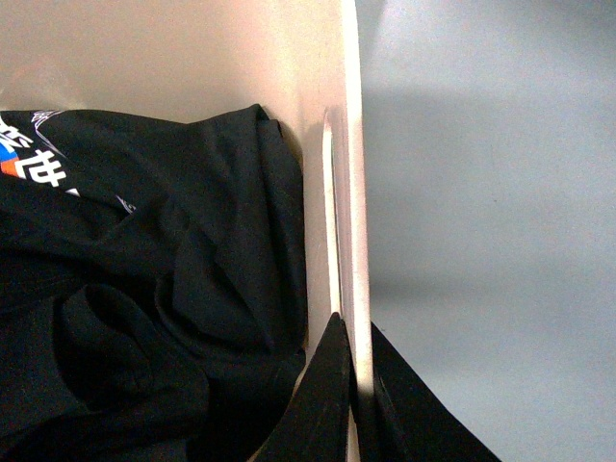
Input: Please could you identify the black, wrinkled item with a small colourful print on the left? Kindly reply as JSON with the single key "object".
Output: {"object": "cloth garment"}
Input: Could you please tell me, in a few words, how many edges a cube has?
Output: Twelve edges
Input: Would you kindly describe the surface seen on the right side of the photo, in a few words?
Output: A plain, smooth grey surface
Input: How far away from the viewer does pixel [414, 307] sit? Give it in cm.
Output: Approximately 34.8 centimetres
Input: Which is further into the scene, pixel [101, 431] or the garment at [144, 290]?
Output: The garment at [144, 290]
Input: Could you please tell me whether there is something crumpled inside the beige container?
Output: Yes, there is something crumpled inside it.
